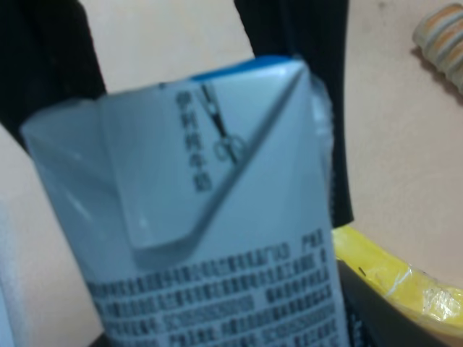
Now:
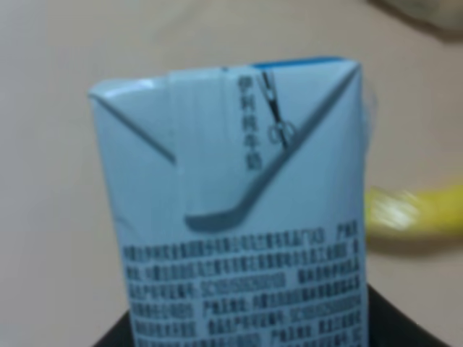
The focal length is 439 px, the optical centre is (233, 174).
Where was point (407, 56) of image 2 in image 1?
out of view
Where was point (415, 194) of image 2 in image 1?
out of view
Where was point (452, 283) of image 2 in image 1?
out of view
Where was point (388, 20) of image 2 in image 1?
out of view
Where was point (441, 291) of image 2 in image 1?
out of view
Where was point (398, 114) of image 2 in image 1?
out of view
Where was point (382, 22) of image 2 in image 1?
out of view
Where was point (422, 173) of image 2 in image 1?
out of view
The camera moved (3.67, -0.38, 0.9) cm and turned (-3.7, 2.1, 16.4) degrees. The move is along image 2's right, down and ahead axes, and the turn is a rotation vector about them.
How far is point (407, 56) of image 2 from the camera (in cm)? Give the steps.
Same point in image 1: out of view, so can't triangulate
Estimated depth ≈ 36.5 cm
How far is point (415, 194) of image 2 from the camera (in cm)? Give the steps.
Same point in image 1: out of view, so can't triangulate
Estimated depth ≈ 28.0 cm
